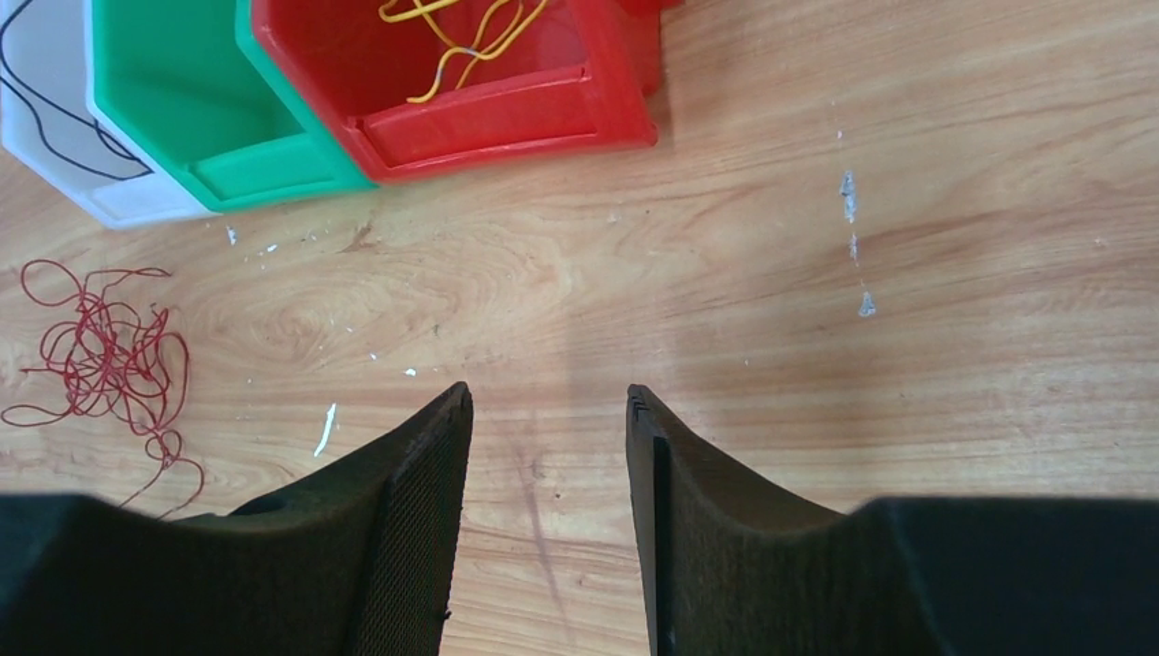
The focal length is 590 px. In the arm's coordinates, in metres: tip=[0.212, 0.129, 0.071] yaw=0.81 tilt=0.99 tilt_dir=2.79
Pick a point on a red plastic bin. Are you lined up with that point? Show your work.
Red plastic bin: at (548, 99)
Going straight down, the gripper lands at: (655, 381)
Error right in the picture ≈ -0.016 m
Error up in the picture ≈ 0.087 m
Picture right, in the arm's axes = (cos(yaw), sin(yaw)) = (cos(0.81), sin(0.81)) = (0.689, 0.724)
Picture up, in the arm's axes = (-sin(yaw), cos(yaw)) = (-0.724, 0.689)
Move = error right × picture right + error up × picture up = -0.016 × (0.689, 0.724) + 0.087 × (-0.724, 0.689) = (-0.074, 0.048) m
New position = tip + move = (0.212, 0.129) + (-0.074, 0.048) = (0.138, 0.177) m
Length of the move = √((-0.074)² + 0.048²) = 0.088 m
Lined up (within 0.02 m)? 0.088 ≥ 0.02, so no
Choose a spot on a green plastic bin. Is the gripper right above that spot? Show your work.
Green plastic bin: at (190, 88)
Going straight down, the gripper lands at: (655, 381)
Error right in the picture ≈ -0.217 m
Error up in the picture ≈ 0.132 m
Picture right, in the arm's axes = (cos(yaw), sin(yaw)) = (cos(0.81), sin(0.81)) = (0.689, 0.724)
Picture up, in the arm's axes = (-sin(yaw), cos(yaw)) = (-0.724, 0.689)
Move = error right × picture right + error up × picture up = -0.217 × (0.689, 0.724) + 0.132 × (-0.724, 0.689) = (-0.245, -0.066) m
New position = tip + move = (0.212, 0.129) + (-0.245, -0.066) = (-0.033, 0.063) m
Length of the move = √((-0.245)² + (-0.066)²) = 0.254 m
Lined up (within 0.02 m)? 0.254 ≥ 0.02, so no
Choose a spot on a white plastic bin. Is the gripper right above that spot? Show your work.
White plastic bin: at (130, 197)
Going straight down, the gripper lands at: (655, 381)
Error right in the picture ≈ -0.297 m
Error up in the picture ≈ 0.090 m
Picture right, in the arm's axes = (cos(yaw), sin(yaw)) = (cos(0.81), sin(0.81)) = (0.689, 0.724)
Picture up, in the arm's axes = (-sin(yaw), cos(yaw)) = (-0.724, 0.689)
Move = error right × picture right + error up × picture up = -0.297 × (0.689, 0.724) + 0.090 × (-0.724, 0.689) = (-0.270, -0.153) m
New position = tip + move = (0.212, 0.129) + (-0.270, -0.153) = (-0.058, -0.024) m
Length of the move = √((-0.270)² + (-0.153)²) = 0.310 m
Lined up (within 0.02 m)? 0.310 ≥ 0.02, so no
